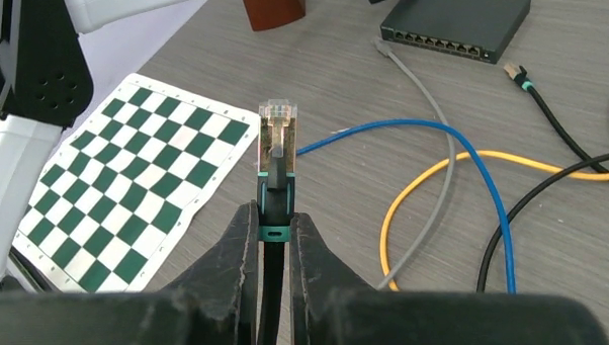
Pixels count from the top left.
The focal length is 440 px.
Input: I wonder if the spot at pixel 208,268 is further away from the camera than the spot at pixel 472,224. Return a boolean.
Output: False
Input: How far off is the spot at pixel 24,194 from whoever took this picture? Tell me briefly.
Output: The depth at the spot at pixel 24,194 is 396 mm.
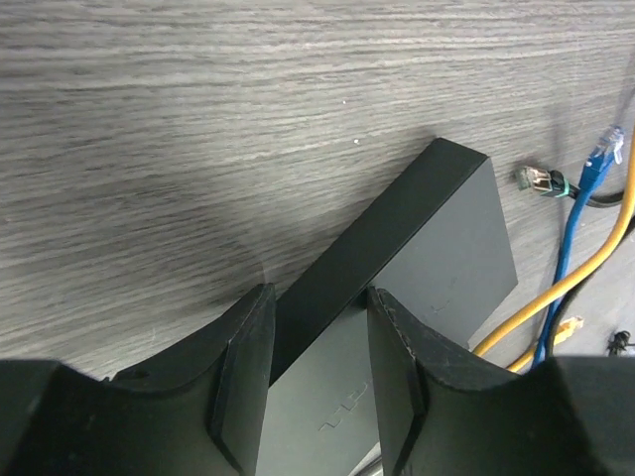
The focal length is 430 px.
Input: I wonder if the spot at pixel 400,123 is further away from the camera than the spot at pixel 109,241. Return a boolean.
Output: True
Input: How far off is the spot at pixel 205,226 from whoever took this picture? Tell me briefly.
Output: The depth at the spot at pixel 205,226 is 130 mm.
